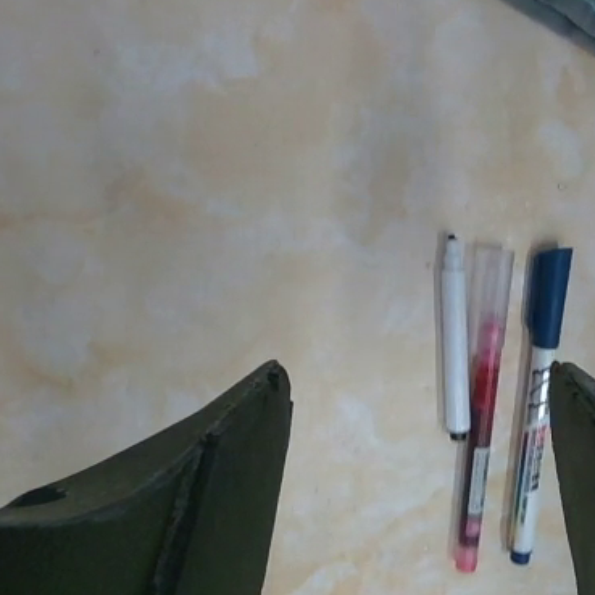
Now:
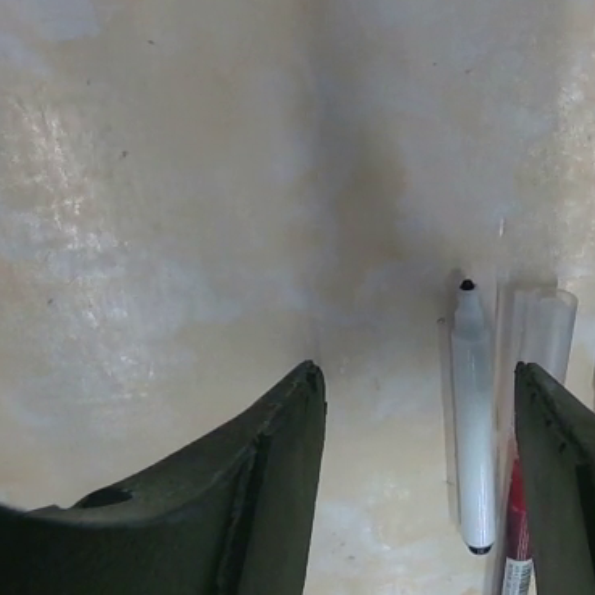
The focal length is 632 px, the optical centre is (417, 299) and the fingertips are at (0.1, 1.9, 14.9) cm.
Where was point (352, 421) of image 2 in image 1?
[366, 333]
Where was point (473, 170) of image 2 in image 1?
[451, 170]
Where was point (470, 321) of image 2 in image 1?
[453, 265]
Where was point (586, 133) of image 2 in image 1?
[511, 155]
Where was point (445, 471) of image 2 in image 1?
[431, 377]
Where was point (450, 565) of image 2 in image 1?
[428, 463]
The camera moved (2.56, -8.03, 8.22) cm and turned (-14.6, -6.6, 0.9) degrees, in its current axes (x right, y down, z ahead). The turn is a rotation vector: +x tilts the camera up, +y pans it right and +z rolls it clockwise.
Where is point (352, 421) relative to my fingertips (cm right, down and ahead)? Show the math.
Match in image 1: (366, 333)
Lens distortion: small
Without the rotation = (366, 333) rotated by (14.6, 6.6, -0.9) degrees = (438, 170)
Disparity in y = 170 − 421 = -251 px
Pixels from centre = 170 − 299 = -129 px
Depth = (focal length × move down − pixels from centre × move ahead) / disparity = (632 × (-8.03) − (-129) × 8.22) / (-251) = (-5074.96 − (-1060.38)) / (-251) = -4014.58 / (-251) = 16.0 cm
Right of the camera = (x − centre x) × depth / focal length = (352 − 417) × 16.0 / 632 = -1.6 cm
Down from the camera = (y − centre y) × depth / focal length = (421 − 299) × 16.0 / 632 = 3.1 cm
From the fingertips = (right, down, depth) − fingertips = (-1.6, 3.1, 16.0) − (0.1, 1.9, 14.9) = (-1.7, 1.2, 1.1) cm
Would closing now pinch that exact spot? maybe
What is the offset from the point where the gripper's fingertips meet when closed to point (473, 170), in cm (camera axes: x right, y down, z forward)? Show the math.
Match in image 1: (451, 170)
Lens distortion: small
Without the rotation = (451, 170) rotated by (14.6, 6.6, -0.9) degrees = (528, -16)
Disparity in y = -16 − 170 = -186 px
Pixels from centre = -16 − 299 = -315 px
Depth = (focal length × move down − pixels from centre × move ahead) / disparity = (632 × (-8.03) − (-315) × 8.22) / (-186) = (-5074.96 − (-2589.3)) / (-186) = -2485.66 / (-186) = 13.4 cm
Right of the camera = (x − centre x) × depth / focal length = (473 − 417) × 13.4 / 632 = 1.2 cm
Down from the camera = (y − centre y) × depth / focal length = (170 − 299) × 13.4 / 632 = -2.7 cm
From the fingertips = (right, down, depth) − fingertips = (1.2, -2.7, 13.4) − (0.1, 1.9, 14.9) = (1.1, -4.6, -1.5) cm
Would closing now pinch that exact spot? no
